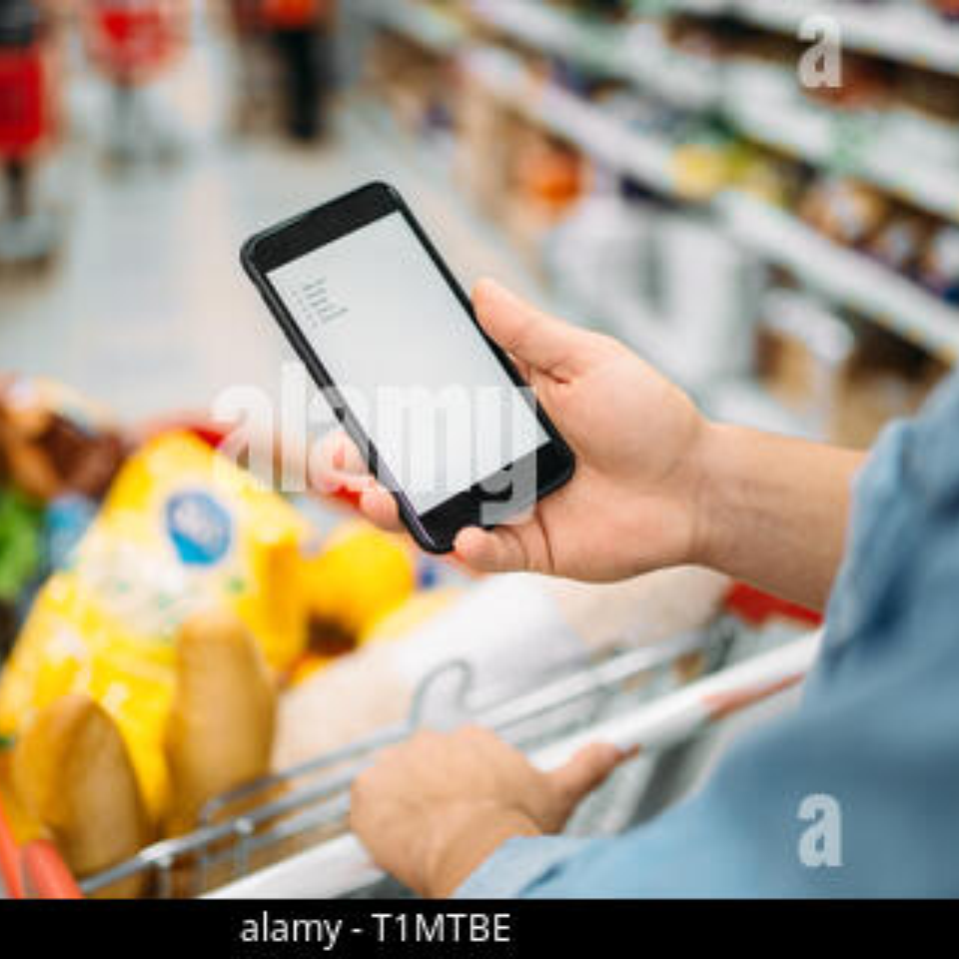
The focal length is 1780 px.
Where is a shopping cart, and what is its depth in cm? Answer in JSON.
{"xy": [316, 795], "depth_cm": 113.6}
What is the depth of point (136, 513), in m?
1.36
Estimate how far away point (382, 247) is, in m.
1.01
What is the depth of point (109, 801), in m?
1.12
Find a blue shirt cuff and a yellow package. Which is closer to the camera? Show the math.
Blue shirt cuff: pixel (519, 867), depth ≈ 88.3 cm
Yellow package: pixel (151, 591), depth ≈ 128.3 cm
Depths: 88.3 < 128.3
Answer: blue shirt cuff
